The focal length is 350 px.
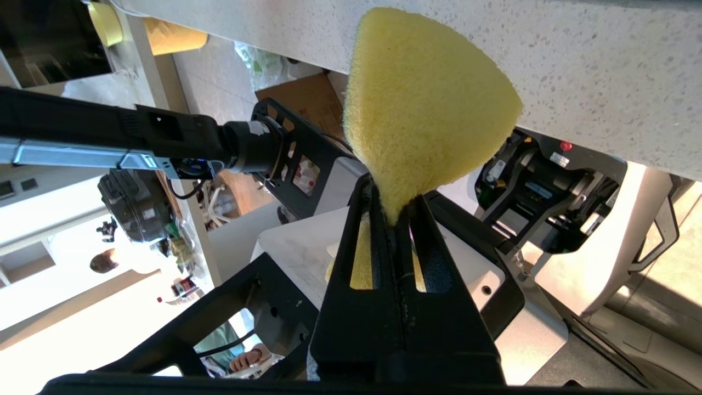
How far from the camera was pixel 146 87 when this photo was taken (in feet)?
3.523

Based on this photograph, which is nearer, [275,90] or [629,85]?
[629,85]

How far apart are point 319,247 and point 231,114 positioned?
2.491 metres

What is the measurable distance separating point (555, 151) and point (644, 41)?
72.4 centimetres

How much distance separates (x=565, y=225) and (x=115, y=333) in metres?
3.498

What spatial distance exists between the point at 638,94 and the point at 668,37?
36 millimetres

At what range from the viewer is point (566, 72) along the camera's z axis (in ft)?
0.869

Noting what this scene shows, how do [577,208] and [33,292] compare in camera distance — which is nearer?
[577,208]

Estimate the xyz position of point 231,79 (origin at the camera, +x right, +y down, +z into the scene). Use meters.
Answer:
(-0.813, -0.800, 2.387)

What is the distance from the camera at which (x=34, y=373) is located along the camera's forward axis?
272.4 centimetres

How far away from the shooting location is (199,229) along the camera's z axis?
4.497 feet

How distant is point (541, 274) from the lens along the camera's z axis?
103.6cm

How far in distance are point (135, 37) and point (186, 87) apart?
2251 millimetres

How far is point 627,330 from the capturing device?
1.057 meters

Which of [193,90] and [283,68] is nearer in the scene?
[283,68]

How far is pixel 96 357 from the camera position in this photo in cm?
294.0

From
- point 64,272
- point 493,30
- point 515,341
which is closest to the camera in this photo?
point 493,30

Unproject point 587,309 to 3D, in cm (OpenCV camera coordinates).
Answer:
(65.5, 31.0, 97.2)

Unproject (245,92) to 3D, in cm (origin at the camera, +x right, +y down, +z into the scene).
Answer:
(-69.0, -68.5, 230.1)

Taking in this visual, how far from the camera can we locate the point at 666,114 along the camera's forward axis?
0.764 ft

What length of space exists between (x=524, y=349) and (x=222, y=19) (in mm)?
659

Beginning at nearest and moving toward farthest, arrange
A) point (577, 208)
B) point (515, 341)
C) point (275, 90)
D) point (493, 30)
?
point (493, 30) < point (515, 341) < point (577, 208) < point (275, 90)

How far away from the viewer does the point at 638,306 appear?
108.3 cm
